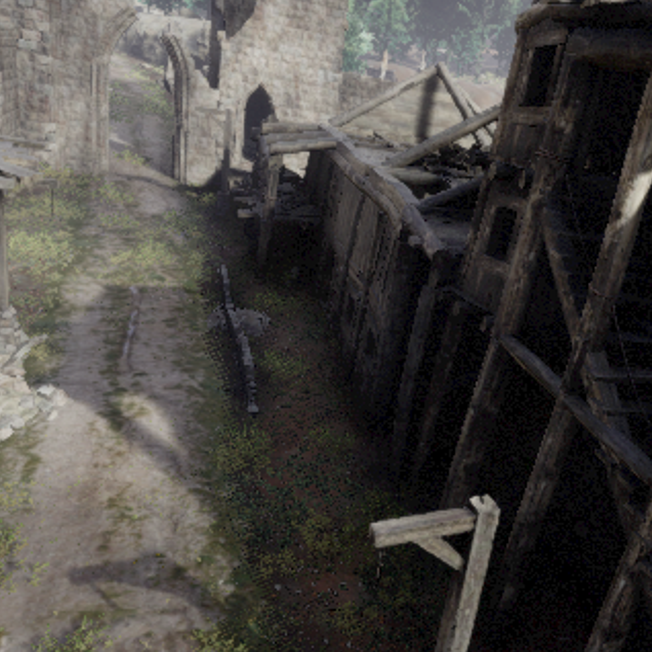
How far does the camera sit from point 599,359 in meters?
9.15

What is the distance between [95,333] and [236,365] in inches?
163

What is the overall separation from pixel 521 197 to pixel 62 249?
62.6ft

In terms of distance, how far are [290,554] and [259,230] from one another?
665 inches

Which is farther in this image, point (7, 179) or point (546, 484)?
point (7, 179)

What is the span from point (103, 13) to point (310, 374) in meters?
21.5

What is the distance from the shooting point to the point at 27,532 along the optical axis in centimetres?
1307

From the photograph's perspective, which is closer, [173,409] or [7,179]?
[7,179]

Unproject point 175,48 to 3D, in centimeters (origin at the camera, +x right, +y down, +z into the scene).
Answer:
(-674, -1299, 3272)

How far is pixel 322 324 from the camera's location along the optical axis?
22925mm

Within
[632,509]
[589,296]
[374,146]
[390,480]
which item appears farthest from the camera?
[374,146]

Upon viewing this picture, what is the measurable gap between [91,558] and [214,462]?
3.54 meters

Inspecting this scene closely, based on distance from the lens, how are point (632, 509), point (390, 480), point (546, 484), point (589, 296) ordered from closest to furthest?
point (632, 509), point (589, 296), point (546, 484), point (390, 480)

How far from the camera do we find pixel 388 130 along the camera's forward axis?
28955 millimetres

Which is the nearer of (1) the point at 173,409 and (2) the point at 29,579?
(2) the point at 29,579

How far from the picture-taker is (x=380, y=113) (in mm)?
28624

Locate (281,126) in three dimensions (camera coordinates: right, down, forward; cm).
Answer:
(-160, -822, 2798)

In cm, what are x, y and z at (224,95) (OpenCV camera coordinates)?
(-471, -1136, 3400)

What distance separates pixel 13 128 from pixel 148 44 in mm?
43763

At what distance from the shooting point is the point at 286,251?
28.5 meters

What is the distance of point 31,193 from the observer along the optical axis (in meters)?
29.9

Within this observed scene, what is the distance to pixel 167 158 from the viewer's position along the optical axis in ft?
125

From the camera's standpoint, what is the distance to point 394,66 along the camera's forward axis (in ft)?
196
